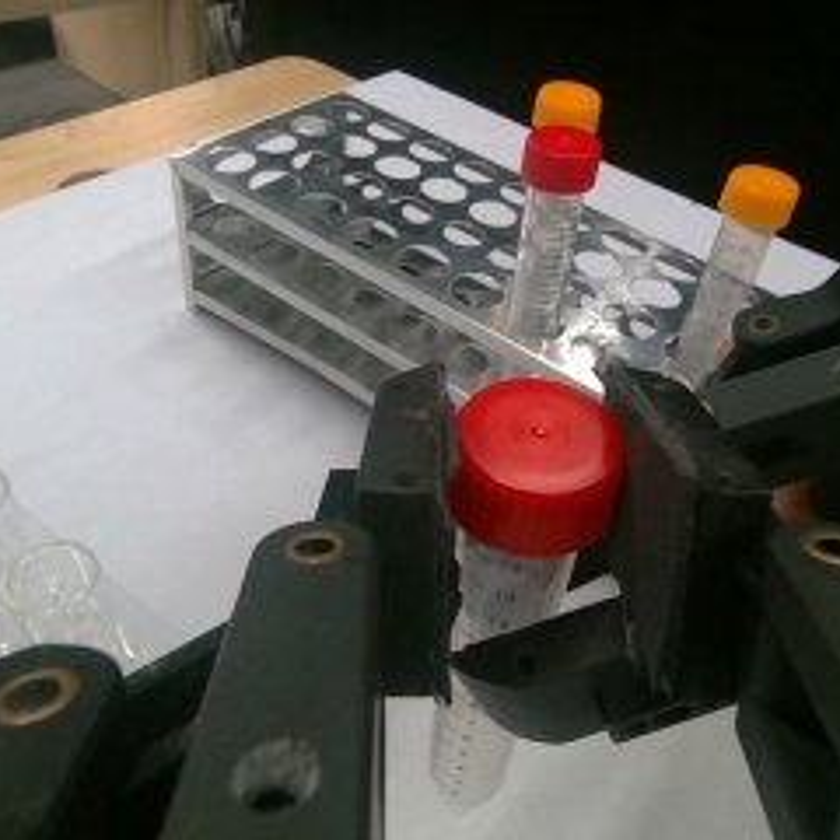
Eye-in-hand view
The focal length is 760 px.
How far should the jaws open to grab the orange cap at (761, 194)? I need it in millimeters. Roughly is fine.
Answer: It measures about 22 millimetres.
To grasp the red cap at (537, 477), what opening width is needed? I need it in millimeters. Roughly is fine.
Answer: 19 millimetres
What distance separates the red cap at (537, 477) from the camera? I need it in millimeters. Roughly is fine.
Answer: 85 millimetres from the camera.
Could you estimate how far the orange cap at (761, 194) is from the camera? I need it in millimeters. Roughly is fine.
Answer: Looks like 222 millimetres.
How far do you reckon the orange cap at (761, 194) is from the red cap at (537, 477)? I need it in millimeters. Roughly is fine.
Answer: ~176 millimetres
